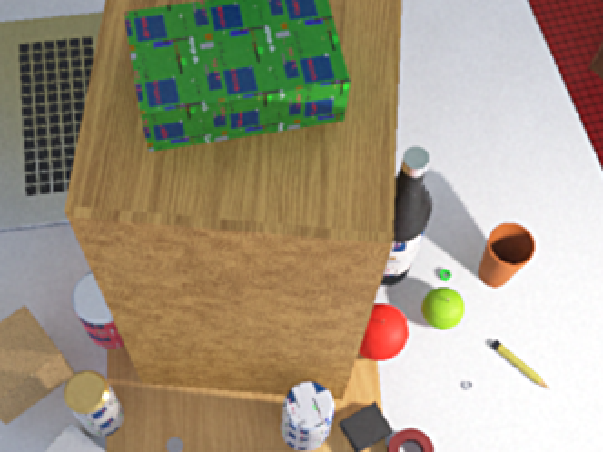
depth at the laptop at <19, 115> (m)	1.38
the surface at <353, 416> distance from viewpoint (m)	1.19
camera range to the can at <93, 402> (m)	1.07
